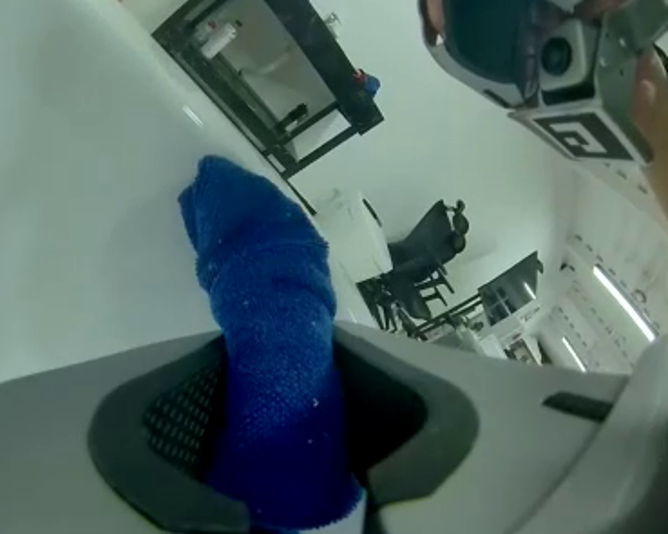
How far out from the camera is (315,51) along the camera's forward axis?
0.941 meters

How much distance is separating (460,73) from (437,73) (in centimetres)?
203.9

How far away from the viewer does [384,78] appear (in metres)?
1.554

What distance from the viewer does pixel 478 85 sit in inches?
5.10

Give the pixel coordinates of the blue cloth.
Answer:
(267,330)

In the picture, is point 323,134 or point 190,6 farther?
point 323,134

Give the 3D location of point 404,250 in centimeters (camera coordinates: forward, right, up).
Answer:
(209.7, 53.1, 11.2)

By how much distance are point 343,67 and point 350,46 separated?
554mm

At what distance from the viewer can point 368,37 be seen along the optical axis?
1321 millimetres

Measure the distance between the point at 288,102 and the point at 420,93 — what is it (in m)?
0.981

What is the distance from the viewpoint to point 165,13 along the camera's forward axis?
31.72 inches

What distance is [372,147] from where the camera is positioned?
6.337 feet

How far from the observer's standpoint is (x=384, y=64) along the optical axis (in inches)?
58.21

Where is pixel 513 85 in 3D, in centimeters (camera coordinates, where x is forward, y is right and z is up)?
(11.1, 9.6, 8.4)

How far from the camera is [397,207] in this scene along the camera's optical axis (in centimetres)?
244.1

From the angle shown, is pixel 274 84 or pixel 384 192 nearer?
pixel 274 84

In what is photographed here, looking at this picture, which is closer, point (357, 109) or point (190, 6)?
point (190, 6)

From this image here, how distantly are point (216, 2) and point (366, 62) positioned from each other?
99.5cm
